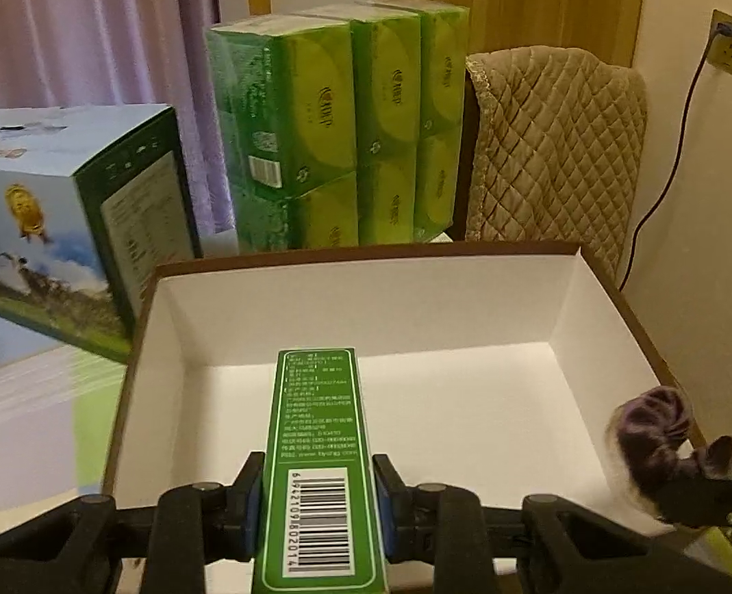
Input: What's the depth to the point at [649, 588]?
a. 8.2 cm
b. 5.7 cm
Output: b
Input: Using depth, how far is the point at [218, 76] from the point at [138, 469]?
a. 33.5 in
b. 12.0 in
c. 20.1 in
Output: b
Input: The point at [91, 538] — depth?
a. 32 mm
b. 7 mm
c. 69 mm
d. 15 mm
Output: c
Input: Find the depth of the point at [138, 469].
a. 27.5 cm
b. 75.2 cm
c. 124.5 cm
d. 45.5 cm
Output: a
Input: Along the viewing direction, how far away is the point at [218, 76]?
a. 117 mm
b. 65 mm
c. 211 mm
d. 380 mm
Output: d
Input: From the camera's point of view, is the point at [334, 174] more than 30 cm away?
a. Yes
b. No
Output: a
